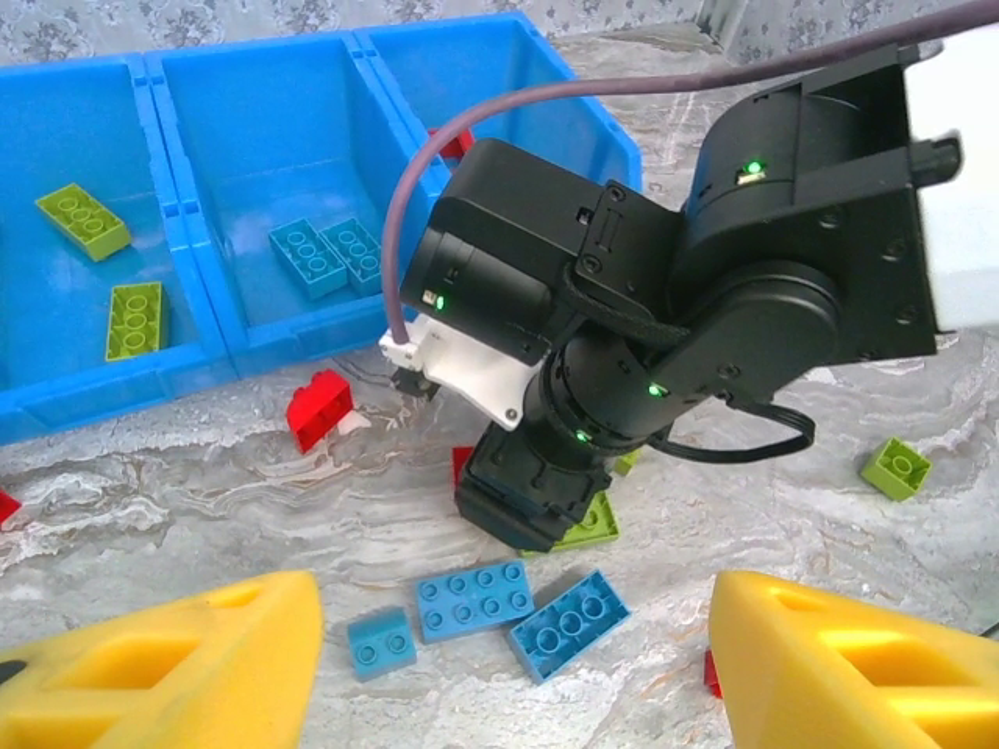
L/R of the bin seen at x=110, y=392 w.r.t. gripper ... left
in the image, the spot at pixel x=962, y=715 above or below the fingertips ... below
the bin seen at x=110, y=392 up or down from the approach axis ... down
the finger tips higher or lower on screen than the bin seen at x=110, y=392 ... lower
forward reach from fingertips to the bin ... 24.7 cm
